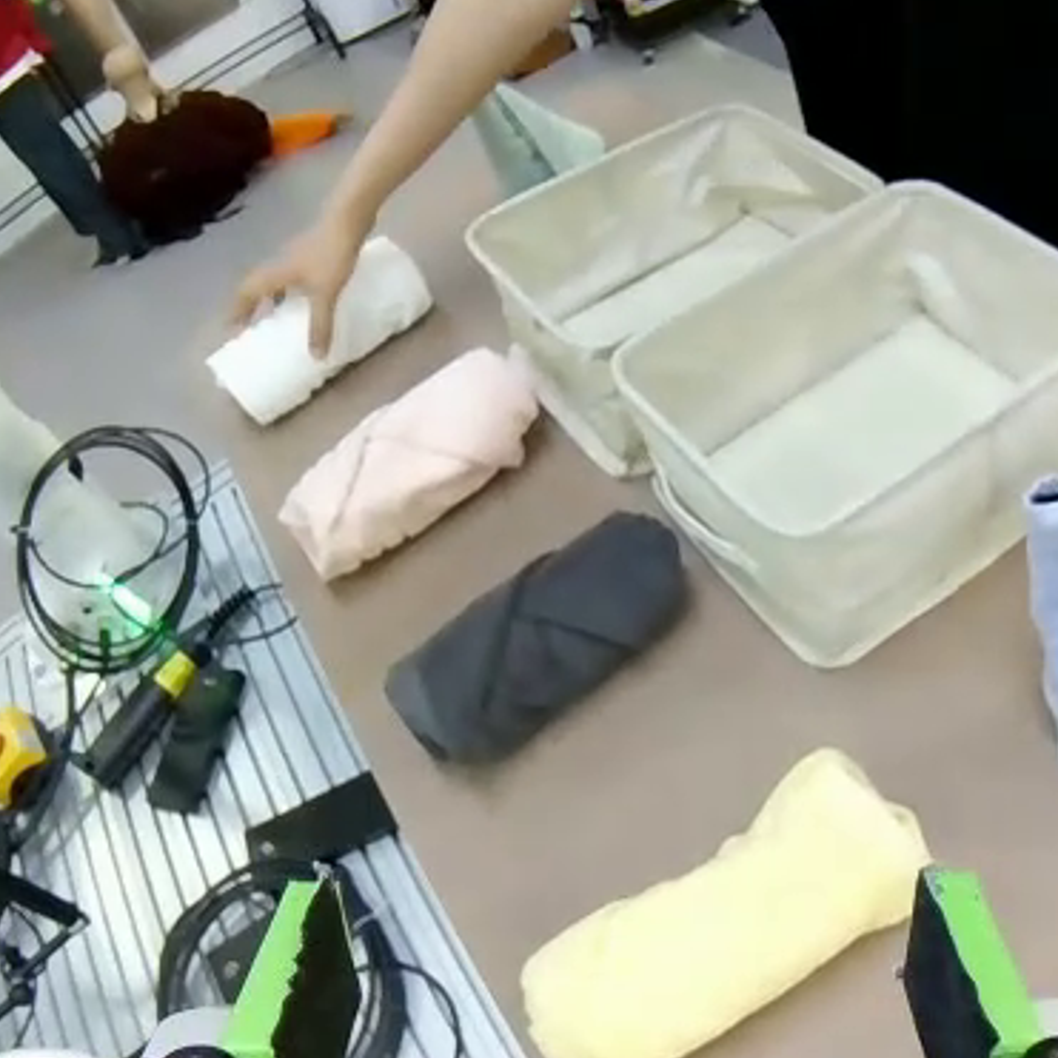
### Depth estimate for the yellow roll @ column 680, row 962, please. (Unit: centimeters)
49.8 cm

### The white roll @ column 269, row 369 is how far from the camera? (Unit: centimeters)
90.3 cm

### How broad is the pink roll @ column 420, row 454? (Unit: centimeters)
9.3 cm

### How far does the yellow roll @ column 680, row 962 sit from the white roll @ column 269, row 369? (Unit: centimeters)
67.1 cm

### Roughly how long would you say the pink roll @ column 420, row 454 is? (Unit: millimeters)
215 mm

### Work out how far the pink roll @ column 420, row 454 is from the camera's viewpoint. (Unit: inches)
30.1 in

